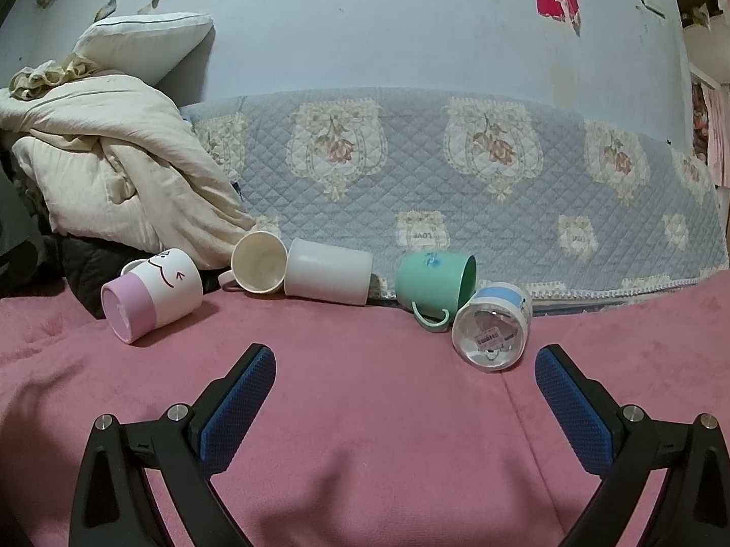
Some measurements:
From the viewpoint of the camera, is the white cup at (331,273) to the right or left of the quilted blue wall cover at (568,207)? left
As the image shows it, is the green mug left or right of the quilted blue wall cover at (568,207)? left
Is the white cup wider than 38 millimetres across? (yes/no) yes
